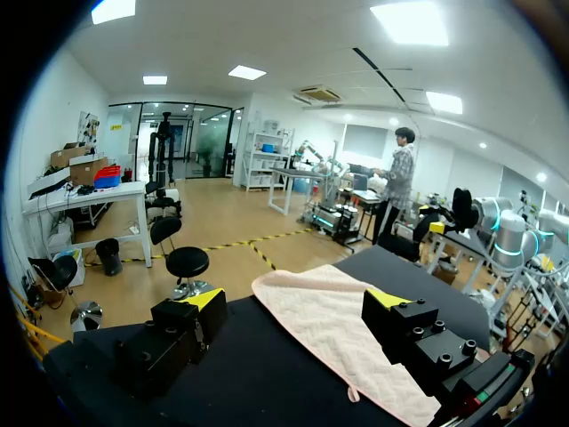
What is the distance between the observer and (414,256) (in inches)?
62.66

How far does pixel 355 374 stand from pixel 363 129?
4927 mm

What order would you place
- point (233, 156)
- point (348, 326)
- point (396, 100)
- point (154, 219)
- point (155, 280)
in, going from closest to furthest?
point (348, 326), point (155, 280), point (154, 219), point (396, 100), point (233, 156)

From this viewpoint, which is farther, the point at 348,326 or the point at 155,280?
the point at 155,280

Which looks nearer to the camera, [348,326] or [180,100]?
[348,326]

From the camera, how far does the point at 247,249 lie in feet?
6.285

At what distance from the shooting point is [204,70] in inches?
81.07

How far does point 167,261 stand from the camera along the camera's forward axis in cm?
96.3

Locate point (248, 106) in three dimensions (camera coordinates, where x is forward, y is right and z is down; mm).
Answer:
(3289, -887, -2334)

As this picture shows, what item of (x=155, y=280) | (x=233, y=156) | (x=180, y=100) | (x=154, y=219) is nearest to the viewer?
(x=155, y=280)

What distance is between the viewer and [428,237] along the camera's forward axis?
287.6 centimetres

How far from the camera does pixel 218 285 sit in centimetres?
134.3

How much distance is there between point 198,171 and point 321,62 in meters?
3.562

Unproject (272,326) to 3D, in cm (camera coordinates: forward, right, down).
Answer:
(35.2, -4.1, 22.3)

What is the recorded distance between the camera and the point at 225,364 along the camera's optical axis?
0.242 m

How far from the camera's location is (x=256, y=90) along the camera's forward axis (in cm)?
303.2

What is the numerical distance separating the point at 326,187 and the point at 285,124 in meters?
1.962

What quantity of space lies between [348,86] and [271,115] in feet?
5.798

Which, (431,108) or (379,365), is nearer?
(379,365)

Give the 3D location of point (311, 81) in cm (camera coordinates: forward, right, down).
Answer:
(244.7, 32.2, -225.4)

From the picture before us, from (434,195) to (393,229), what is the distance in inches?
60.94

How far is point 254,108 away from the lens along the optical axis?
329.6 centimetres

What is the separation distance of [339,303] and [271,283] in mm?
183
